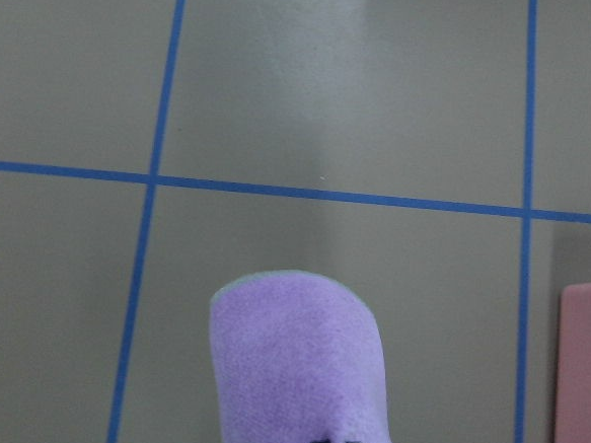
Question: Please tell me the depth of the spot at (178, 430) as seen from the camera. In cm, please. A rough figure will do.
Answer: 47 cm

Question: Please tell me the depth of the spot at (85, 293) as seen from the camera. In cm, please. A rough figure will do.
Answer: 48 cm

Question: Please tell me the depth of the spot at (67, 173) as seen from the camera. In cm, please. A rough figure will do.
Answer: 49 cm

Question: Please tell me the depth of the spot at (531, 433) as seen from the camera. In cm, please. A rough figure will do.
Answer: 48 cm

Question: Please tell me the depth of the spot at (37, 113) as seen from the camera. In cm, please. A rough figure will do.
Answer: 50 cm

